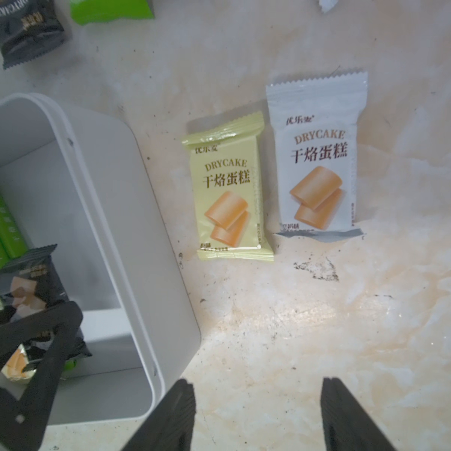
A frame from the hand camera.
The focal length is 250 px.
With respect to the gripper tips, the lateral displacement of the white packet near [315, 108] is 3.0cm to the right.
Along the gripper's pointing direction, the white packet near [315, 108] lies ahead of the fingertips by 9.3cm.
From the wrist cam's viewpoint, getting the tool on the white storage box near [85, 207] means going up.
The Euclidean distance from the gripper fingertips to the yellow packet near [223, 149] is 11.8cm.
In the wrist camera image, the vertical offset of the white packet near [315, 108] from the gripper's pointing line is 8.4cm up.
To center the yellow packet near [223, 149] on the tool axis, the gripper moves 2.4cm to the left and 6.3cm up.
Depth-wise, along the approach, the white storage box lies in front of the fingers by 6.2cm.
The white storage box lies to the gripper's left.
